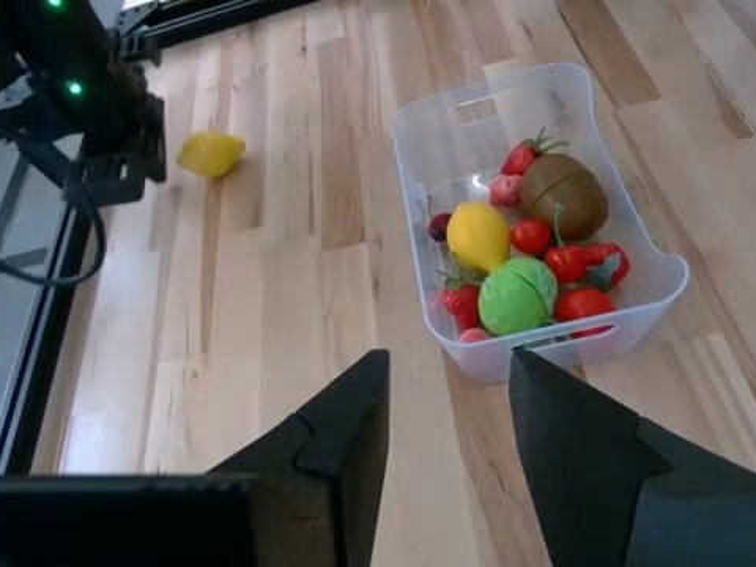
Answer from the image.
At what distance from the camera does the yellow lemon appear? 34.3 cm or so.
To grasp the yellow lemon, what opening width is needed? It's about 4.3 cm across.
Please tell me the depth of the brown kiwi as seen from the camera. The depth is 33.1 cm.
